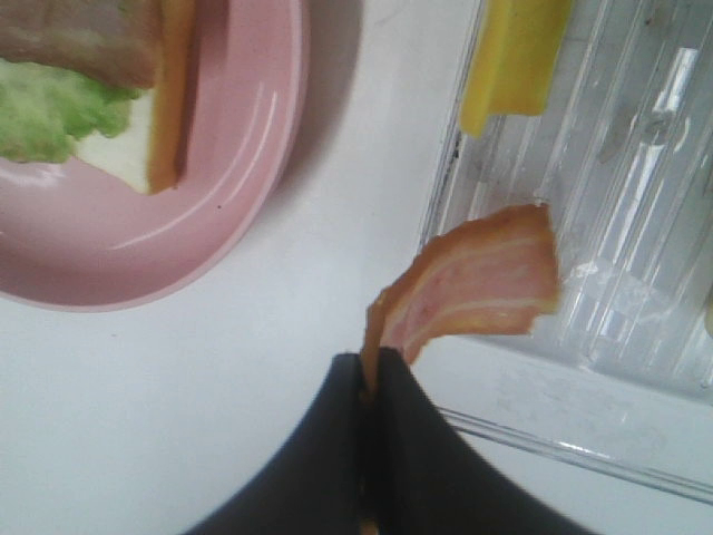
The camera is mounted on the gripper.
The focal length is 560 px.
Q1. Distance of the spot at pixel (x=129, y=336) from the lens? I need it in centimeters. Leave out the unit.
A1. 25.8

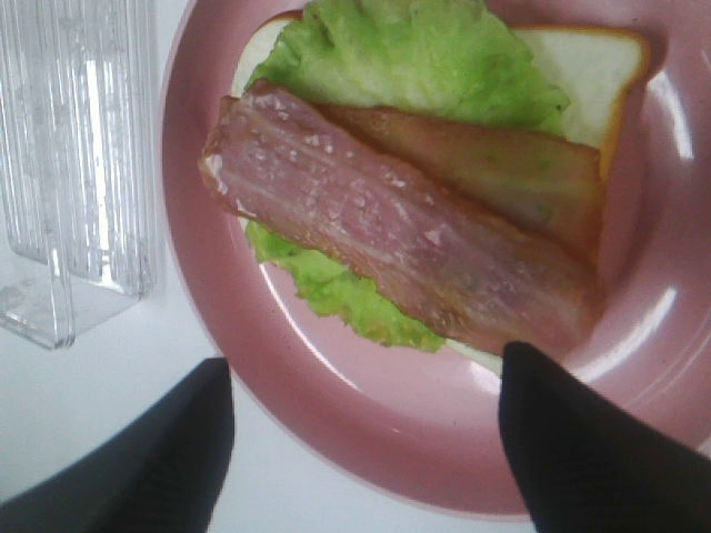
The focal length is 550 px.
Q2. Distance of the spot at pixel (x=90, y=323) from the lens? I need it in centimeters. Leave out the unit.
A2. 27.3

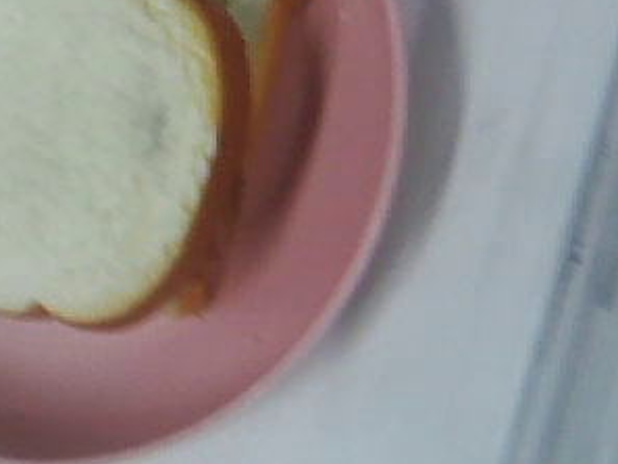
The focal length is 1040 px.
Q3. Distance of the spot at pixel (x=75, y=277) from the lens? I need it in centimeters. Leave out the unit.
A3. 27.2

